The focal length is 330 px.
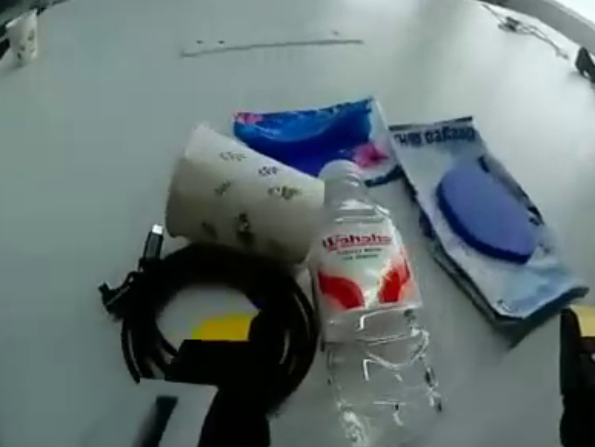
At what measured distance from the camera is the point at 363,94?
1.172ft

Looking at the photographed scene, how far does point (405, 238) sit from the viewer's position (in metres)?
0.234

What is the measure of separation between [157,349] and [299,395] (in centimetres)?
8.2

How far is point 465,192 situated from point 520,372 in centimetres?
15.6

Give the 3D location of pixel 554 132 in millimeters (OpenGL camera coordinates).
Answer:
(381, 132, -364)

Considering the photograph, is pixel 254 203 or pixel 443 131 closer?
pixel 254 203

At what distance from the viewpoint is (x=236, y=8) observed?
0.522m

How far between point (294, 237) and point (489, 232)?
155 mm

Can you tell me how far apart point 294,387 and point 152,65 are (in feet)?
1.312

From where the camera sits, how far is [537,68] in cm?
55.6

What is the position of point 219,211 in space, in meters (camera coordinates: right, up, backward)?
(-0.042, 0.005, -0.168)

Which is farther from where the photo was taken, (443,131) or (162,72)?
(162,72)

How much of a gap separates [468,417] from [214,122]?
0.316m

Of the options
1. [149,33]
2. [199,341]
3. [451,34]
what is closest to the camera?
[199,341]

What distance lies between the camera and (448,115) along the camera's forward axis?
0.349m

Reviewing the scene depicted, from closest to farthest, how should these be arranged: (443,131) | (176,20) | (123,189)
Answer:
(123,189) < (443,131) < (176,20)

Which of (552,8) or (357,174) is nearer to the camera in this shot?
(357,174)

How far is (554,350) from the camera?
0.563ft

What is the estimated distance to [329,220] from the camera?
179 millimetres

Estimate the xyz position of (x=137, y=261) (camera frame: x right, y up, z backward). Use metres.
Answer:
(-0.115, -0.029, -0.209)

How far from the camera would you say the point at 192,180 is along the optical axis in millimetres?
160

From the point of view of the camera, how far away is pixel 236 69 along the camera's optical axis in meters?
0.369

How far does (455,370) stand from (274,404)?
0.111 metres
